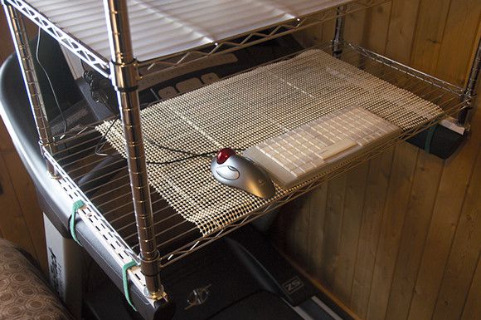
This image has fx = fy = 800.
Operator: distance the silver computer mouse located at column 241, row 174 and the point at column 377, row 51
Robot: 0.63 m
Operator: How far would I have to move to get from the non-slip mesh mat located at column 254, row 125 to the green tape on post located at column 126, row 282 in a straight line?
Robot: 0.45 m
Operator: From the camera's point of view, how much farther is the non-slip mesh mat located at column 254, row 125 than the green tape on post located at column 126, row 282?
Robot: 0.27 m
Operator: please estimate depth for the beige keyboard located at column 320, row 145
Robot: 1.56 m
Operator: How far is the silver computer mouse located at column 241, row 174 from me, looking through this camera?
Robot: 1.46 m
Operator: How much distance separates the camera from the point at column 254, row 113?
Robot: 1.70 m
